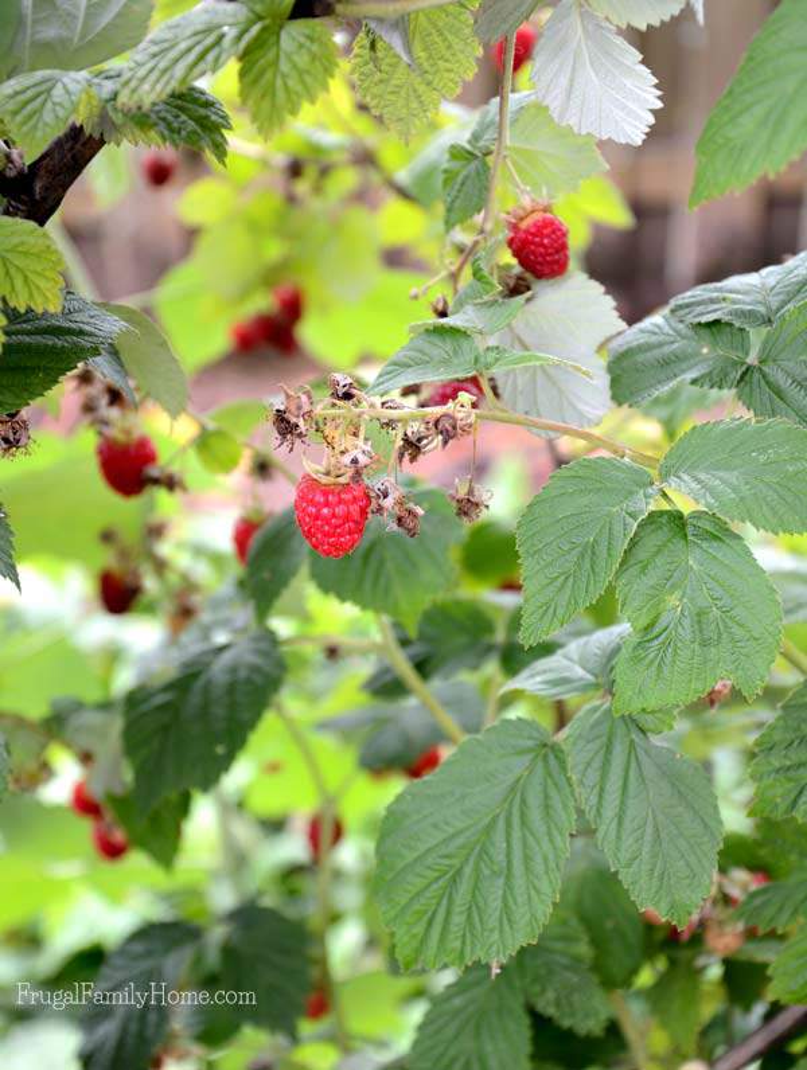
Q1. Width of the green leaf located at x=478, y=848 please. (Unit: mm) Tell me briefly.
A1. Around 47 millimeters across.

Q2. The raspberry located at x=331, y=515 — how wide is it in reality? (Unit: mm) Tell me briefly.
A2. 19 millimeters

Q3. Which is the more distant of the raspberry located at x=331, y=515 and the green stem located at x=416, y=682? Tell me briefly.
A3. The green stem is deeper.

